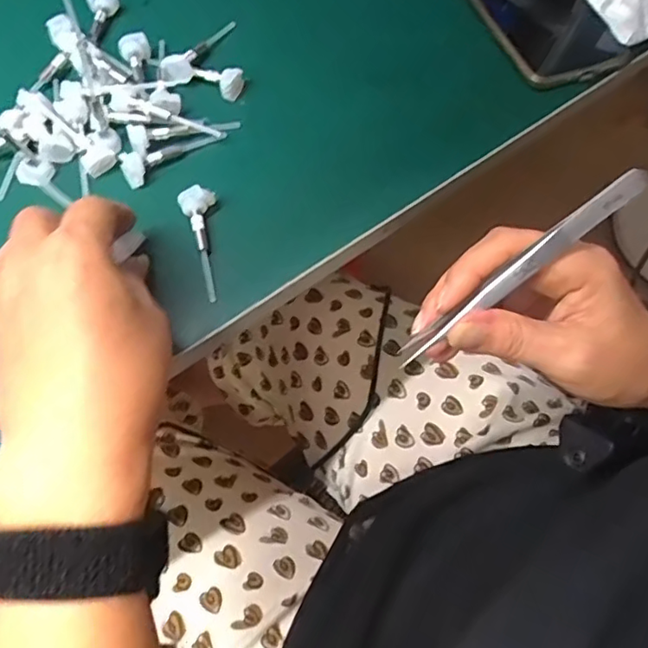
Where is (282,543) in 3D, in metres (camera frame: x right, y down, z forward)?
(-0.034, 0.177, 0.485)

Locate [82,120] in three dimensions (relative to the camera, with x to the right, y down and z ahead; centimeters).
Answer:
(-14.4, -12.1, 34.1)

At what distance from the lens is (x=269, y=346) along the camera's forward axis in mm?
605

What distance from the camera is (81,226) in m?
0.23

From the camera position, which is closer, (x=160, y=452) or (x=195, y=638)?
(x=195, y=638)

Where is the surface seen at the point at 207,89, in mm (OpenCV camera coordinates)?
(-74, -149, 363)

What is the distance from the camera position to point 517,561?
306mm

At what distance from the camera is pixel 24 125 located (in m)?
0.33

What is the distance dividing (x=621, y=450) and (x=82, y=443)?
0.27 metres

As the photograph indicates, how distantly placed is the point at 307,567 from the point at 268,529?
0.04m

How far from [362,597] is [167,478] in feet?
0.65

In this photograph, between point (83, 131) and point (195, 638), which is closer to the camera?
point (83, 131)

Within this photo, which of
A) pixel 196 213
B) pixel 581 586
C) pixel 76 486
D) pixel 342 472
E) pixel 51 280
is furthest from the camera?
pixel 342 472

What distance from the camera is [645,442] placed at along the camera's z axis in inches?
12.68

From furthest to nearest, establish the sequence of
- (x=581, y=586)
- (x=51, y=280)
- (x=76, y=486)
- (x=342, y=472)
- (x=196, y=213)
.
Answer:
(x=342, y=472) > (x=196, y=213) > (x=581, y=586) > (x=51, y=280) > (x=76, y=486)

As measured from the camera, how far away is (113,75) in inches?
14.05

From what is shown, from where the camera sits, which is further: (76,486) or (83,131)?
(83,131)

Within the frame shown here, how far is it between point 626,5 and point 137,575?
424mm

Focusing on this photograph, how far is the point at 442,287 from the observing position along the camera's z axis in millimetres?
277

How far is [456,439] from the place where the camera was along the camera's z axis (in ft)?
1.64

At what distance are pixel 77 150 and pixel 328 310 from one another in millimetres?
299

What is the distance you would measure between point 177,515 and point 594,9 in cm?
49.2

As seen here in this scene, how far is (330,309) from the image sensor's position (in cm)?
57.7
